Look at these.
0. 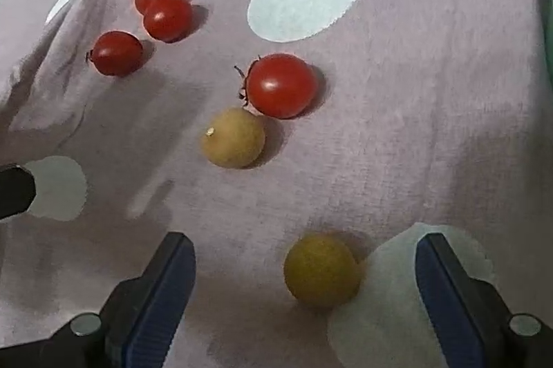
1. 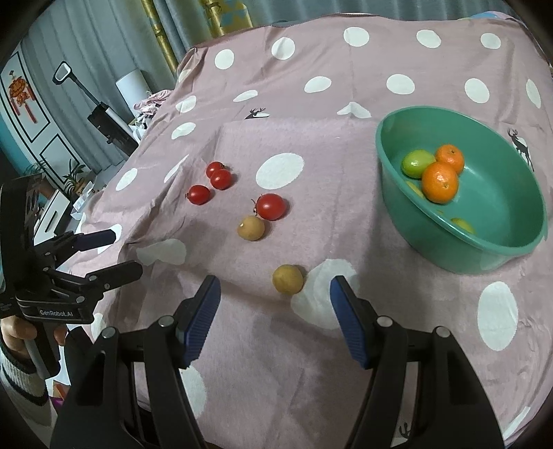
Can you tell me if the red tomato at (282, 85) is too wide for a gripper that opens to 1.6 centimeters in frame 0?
yes
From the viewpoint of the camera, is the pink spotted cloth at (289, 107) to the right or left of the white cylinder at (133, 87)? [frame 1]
right
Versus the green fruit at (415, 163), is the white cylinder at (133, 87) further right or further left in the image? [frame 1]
left
